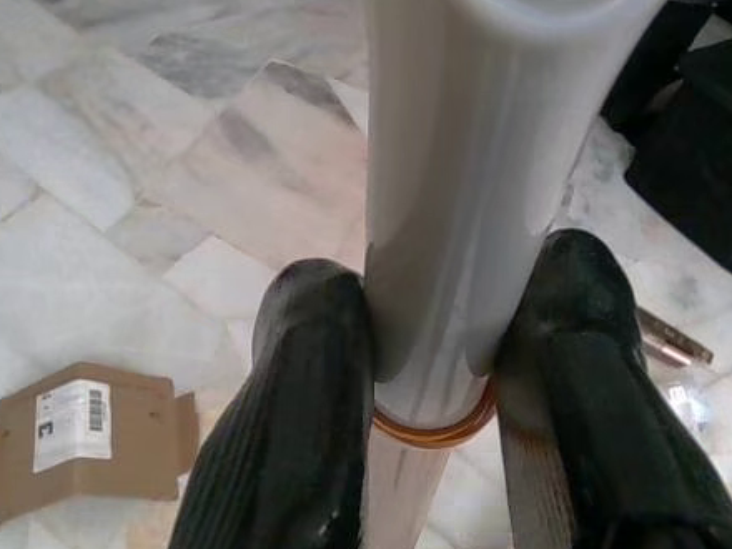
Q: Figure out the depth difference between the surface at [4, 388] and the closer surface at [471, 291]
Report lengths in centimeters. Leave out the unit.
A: 70.6
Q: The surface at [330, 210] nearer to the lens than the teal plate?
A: no teal plate in view
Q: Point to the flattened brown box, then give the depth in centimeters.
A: [77, 435], 70.4 centimetres
